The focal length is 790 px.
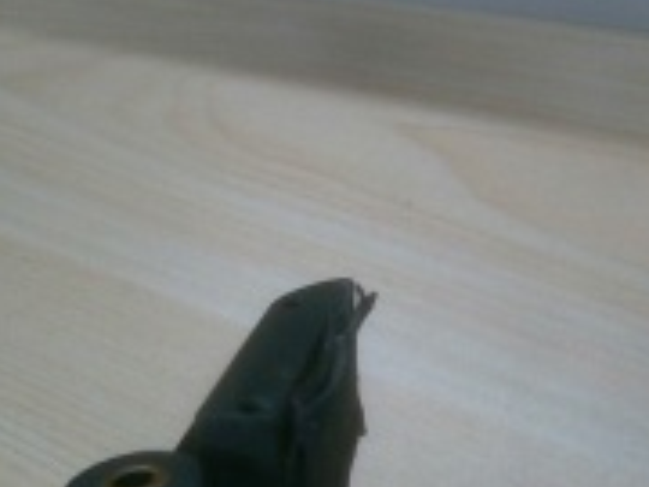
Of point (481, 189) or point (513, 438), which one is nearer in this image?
point (513, 438)

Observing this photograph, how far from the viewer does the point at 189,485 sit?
6.6 centimetres

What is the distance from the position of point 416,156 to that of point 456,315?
5.1 cm

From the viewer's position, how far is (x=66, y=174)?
255 millimetres

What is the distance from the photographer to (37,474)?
0.193 m

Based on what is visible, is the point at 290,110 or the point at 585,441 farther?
the point at 290,110

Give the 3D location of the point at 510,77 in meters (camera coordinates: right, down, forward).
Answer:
(0.051, -0.046, 0.212)

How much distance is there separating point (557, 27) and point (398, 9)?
0.052 metres

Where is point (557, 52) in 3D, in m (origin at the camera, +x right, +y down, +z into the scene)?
(0.064, -0.053, 0.211)

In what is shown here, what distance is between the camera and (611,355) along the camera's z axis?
156 mm

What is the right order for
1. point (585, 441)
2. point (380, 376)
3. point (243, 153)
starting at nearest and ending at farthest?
point (585, 441) < point (380, 376) < point (243, 153)

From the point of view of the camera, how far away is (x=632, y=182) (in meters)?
0.178

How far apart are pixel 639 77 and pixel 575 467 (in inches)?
4.17

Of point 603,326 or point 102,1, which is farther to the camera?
point 102,1

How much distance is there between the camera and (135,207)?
0.772 feet

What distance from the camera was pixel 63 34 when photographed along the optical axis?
0.302m

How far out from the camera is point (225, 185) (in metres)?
0.227

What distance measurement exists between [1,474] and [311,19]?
157 millimetres

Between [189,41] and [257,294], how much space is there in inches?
4.37

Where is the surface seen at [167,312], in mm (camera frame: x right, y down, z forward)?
(-38, 18, 208)

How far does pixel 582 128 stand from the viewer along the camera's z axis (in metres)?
0.193

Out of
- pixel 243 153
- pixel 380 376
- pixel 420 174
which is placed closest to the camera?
pixel 380 376

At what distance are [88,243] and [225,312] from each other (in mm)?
55
